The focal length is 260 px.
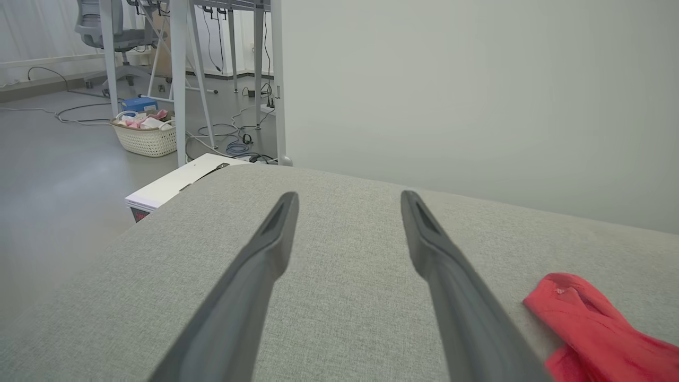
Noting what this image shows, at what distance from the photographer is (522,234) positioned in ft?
1.222

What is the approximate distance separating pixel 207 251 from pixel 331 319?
0.172 m

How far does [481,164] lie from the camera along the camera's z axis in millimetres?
635

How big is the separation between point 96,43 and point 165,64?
0.472 m

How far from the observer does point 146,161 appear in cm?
123.8

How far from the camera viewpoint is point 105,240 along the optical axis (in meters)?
0.799

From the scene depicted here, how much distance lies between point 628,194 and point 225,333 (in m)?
0.852

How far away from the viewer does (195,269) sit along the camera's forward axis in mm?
285

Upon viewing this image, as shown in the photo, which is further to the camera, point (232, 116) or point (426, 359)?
point (232, 116)

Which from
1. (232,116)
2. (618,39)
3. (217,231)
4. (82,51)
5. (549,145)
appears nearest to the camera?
(217,231)

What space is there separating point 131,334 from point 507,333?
11.74 inches

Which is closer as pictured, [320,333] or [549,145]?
[320,333]

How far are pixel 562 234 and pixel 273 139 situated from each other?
143.5 cm

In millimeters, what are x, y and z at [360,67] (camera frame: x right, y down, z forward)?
(50, -273, 613)

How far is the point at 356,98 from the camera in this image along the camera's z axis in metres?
0.654

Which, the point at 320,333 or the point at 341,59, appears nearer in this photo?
the point at 320,333

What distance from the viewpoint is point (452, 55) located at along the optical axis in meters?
0.543

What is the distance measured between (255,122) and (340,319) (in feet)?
5.688

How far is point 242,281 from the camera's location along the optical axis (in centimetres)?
6.7

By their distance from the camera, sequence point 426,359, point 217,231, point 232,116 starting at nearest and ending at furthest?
point 426,359, point 217,231, point 232,116

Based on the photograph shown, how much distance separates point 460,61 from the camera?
21.39 inches

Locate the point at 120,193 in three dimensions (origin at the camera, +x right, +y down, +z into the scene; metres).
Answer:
(-0.879, 0.049, 1.010)

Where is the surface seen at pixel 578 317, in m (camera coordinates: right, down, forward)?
(0.216, 0.123, 0.222)
